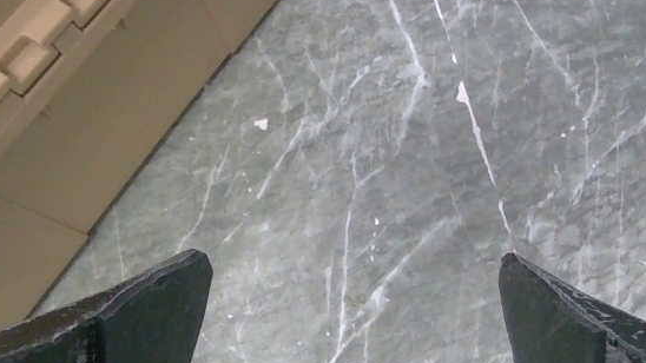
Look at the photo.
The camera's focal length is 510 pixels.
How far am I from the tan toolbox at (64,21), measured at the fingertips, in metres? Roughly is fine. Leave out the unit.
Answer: 0.23
